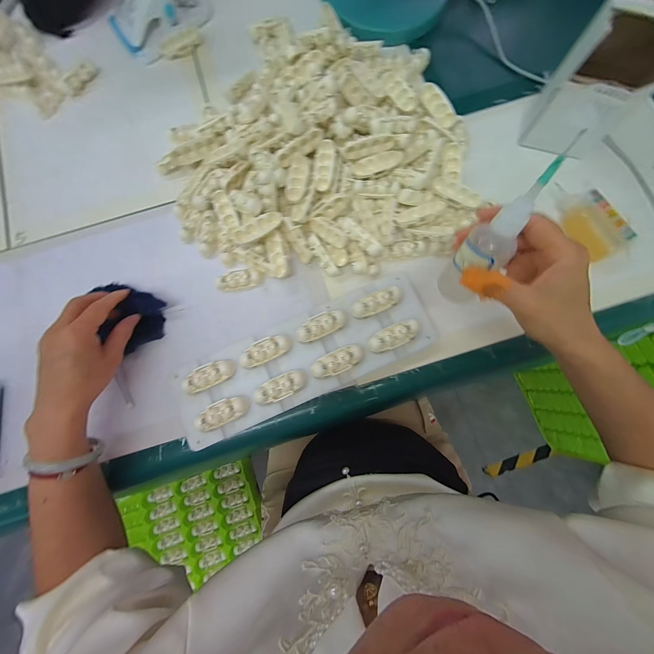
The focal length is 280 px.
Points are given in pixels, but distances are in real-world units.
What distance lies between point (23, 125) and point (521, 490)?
66.22 inches

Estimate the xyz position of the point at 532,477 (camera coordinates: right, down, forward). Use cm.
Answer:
(80.9, 59.4, 109.7)

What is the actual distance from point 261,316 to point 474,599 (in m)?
0.32

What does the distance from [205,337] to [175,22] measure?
19.89 inches

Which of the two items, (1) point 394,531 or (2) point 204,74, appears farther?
(2) point 204,74

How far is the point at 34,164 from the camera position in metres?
0.42

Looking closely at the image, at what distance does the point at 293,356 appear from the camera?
1.101 ft

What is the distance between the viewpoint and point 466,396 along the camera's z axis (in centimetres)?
119.2

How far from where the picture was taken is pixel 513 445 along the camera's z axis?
1.10 m

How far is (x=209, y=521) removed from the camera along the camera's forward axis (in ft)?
1.98

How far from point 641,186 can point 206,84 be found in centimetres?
64.3

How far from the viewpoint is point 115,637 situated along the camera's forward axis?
0.746 ft

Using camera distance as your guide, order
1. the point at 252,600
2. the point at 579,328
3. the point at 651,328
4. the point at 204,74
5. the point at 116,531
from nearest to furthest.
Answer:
1. the point at 579,328
2. the point at 252,600
3. the point at 116,531
4. the point at 204,74
5. the point at 651,328

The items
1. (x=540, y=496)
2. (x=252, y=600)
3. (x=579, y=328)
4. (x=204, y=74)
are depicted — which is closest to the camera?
(x=579, y=328)

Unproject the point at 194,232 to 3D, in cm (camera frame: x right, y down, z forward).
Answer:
(-17.8, -12.8, 37.5)

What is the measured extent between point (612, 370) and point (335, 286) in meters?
0.28

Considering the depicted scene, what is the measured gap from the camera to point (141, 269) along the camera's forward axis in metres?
0.41

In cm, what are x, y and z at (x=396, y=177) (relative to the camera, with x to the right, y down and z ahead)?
(9.3, -19.9, 37.2)

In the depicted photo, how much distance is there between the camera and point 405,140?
359mm

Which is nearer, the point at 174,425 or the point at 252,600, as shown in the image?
the point at 252,600

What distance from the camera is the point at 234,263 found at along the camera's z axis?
1.237 ft

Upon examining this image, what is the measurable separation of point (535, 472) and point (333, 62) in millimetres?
1433

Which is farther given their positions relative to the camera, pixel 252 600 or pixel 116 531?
pixel 116 531
